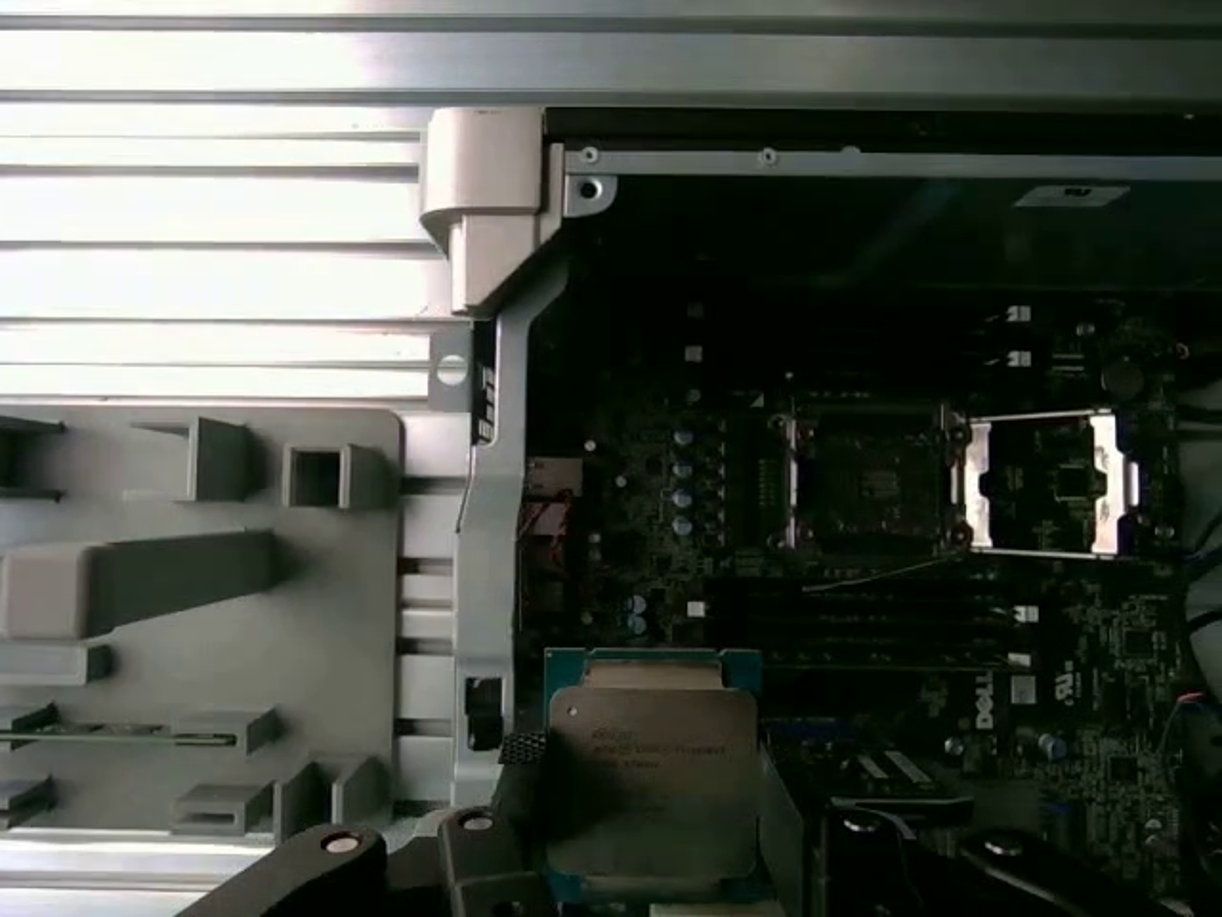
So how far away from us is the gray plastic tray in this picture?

370mm

